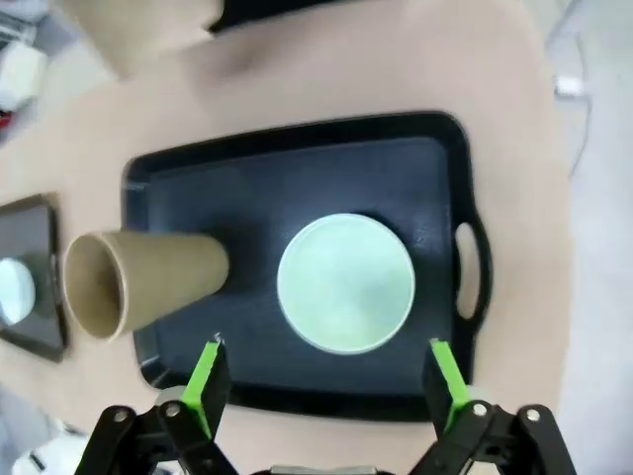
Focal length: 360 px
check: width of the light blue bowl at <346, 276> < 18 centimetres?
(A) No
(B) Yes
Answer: (B)
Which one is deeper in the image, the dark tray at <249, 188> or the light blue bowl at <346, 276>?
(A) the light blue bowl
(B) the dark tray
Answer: (B)
